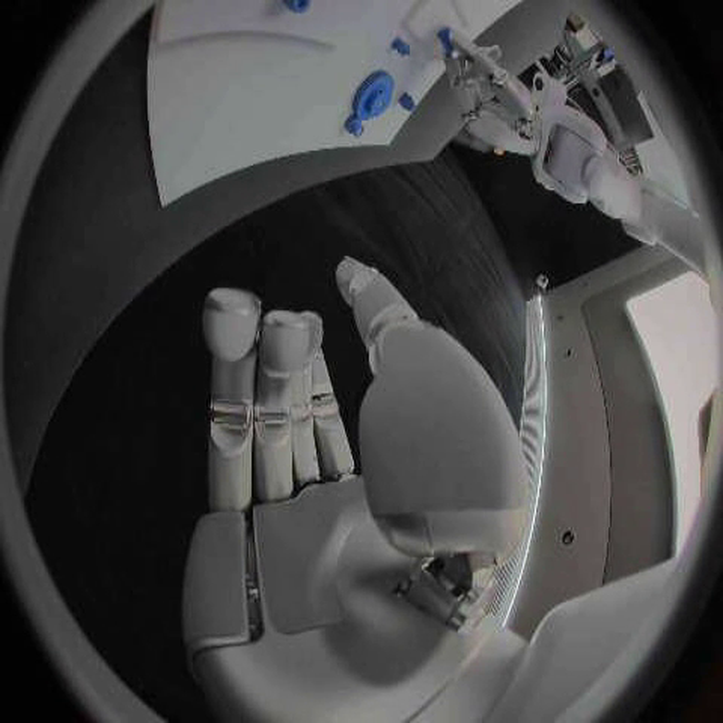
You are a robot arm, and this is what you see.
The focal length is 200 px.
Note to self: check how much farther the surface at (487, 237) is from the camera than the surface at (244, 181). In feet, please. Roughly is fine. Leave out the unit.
5
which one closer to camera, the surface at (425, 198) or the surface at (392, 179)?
surface at (392, 179)
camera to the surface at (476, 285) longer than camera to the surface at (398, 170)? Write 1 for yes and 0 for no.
1
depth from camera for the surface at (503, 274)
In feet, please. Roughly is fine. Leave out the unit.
6
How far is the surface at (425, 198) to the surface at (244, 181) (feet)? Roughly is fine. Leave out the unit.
5
